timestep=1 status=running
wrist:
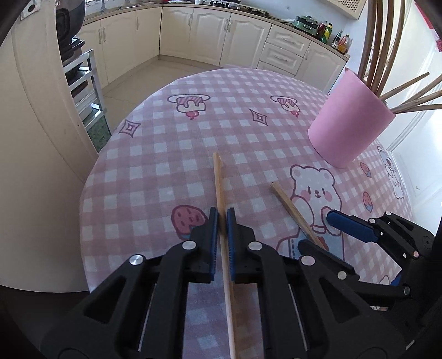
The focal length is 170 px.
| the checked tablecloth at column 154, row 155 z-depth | 5.7 in. |
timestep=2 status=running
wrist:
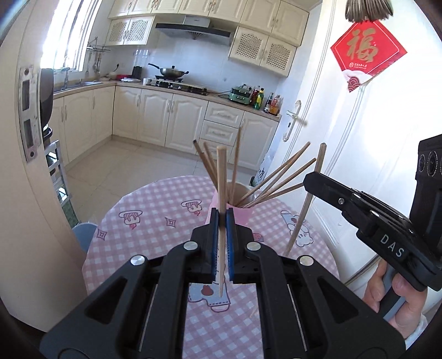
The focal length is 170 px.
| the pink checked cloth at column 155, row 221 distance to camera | 13.1 in. |
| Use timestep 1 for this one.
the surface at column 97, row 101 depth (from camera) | 22.9 in. |
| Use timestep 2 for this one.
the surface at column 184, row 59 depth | 75.8 in. |
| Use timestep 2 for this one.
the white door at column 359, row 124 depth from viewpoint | 17.3 in. |
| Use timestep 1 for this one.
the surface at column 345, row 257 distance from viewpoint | 4.8 in. |
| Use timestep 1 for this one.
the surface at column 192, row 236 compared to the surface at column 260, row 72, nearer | The surface at column 192, row 236. |
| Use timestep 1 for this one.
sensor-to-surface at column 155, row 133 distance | 6.3 in. |
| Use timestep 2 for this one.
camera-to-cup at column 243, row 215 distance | 11.6 in. |
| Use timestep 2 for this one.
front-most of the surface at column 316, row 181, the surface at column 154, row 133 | The surface at column 316, row 181. |
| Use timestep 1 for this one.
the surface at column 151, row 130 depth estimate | 6.3 in. |
